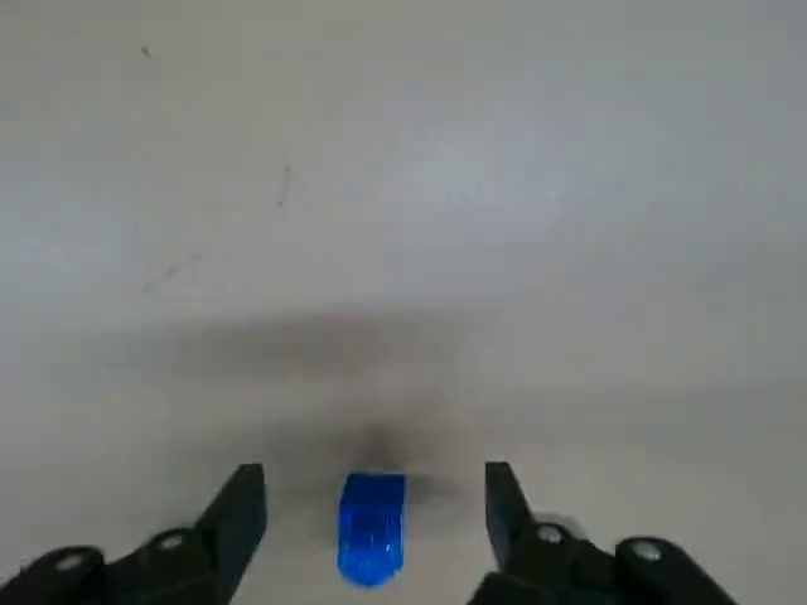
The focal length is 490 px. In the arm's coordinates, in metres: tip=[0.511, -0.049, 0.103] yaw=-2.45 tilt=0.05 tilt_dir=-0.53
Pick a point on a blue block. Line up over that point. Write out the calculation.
Blue block: at (371, 504)
Spot straight below the gripper: (393, 397)
Gap right in the image ≈ -0.009 m
Gap up in the image ≈ -0.041 m
Image right, in the arm's axes = (cos(yaw), sin(yaw)) = (cos(-2.45), sin(-2.45)) = (-0.770, -0.638)
Image up, in the arm's axes = (-sin(yaw), cos(yaw)) = (0.638, -0.770)
Move = gap right * image right + gap up * image up = -0.009 * (-0.770, -0.638) + (-0.041) * (0.638, -0.770) = (-0.019, 0.037) m
New position = tip + move = (0.511, -0.049) + (-0.019, 0.037) = (0.492, -0.012) m
Length of the move = sqrt((-0.019)^2 + 0.037^2) = 0.042 m
Lined up before moving (within 0.02 m)? 0.042 >= 0.02, so no
